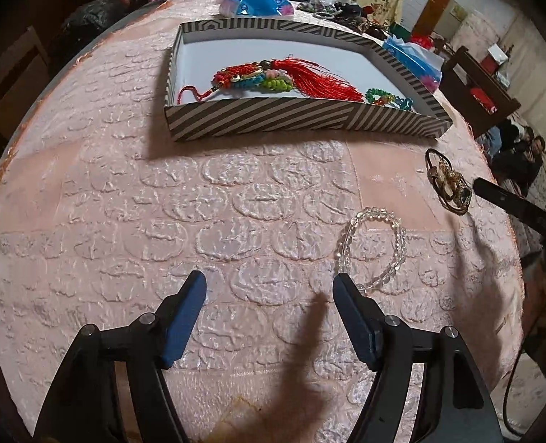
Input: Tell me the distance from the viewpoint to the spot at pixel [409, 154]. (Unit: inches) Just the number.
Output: 7.8
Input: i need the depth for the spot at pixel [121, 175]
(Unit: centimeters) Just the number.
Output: 13.6
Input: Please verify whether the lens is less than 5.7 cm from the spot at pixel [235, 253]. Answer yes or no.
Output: no
